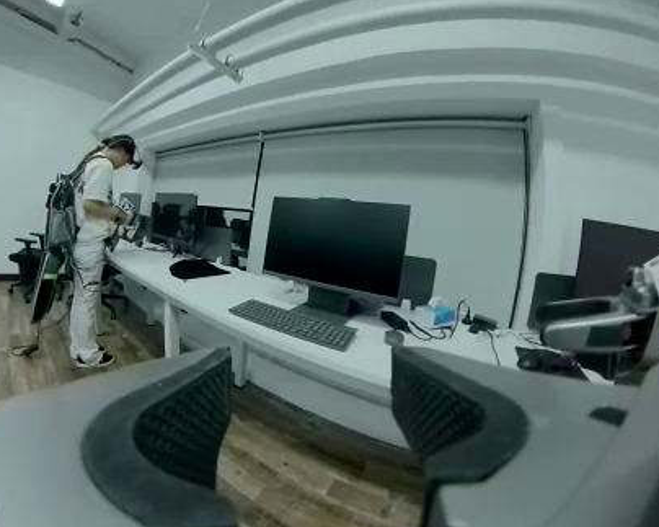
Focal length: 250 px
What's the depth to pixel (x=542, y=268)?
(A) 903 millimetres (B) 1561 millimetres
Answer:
A
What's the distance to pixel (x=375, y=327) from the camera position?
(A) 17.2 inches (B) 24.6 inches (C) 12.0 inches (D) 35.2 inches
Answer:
D
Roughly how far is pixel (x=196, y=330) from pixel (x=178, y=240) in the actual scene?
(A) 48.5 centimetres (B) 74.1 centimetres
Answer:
B
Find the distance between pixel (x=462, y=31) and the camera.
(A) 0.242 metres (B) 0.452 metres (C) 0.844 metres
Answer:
C
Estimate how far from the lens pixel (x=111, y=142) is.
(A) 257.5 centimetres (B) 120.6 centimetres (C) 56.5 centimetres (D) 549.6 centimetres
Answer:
B
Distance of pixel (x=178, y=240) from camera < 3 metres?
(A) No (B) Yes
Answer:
B
